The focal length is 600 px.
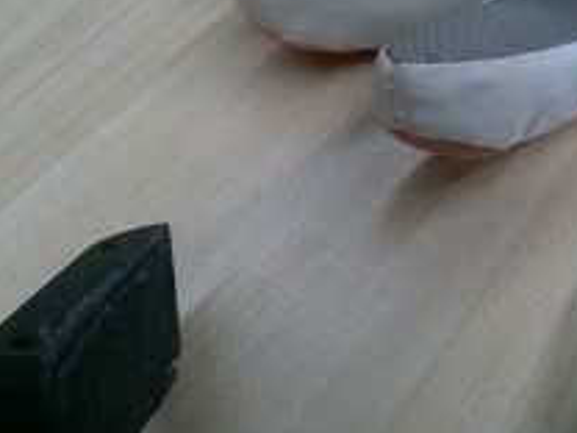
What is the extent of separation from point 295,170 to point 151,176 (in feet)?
0.093

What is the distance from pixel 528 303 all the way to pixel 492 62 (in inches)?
1.66

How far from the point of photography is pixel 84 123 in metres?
0.130

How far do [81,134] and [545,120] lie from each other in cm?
9.1

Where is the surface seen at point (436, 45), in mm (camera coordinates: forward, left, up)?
(94, -24, 27)

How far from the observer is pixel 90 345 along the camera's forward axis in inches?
2.69

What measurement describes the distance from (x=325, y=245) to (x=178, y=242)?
0.090ft

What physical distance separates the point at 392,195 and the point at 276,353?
3.7cm

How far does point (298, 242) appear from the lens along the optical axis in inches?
4.40

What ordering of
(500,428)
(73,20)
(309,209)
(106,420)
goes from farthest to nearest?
(73,20)
(309,209)
(500,428)
(106,420)

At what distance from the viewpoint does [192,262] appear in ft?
0.368

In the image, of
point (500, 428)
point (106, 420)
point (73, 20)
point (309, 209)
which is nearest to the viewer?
point (106, 420)

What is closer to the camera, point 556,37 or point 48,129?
point 556,37

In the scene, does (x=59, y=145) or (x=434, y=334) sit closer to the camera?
(x=434, y=334)

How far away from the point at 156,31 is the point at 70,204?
4.6 centimetres

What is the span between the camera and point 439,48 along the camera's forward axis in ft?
0.306

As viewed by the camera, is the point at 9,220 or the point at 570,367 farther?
the point at 9,220

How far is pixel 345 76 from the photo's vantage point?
13.0 centimetres

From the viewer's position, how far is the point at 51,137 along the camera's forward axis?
12.9 cm

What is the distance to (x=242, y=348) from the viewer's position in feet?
0.339

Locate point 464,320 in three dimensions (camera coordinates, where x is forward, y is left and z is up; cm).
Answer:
(10.1, -3.1, -1.8)

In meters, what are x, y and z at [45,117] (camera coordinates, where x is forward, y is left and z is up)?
(0.132, 0.050, 0.021)

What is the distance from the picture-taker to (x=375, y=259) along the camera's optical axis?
109 millimetres
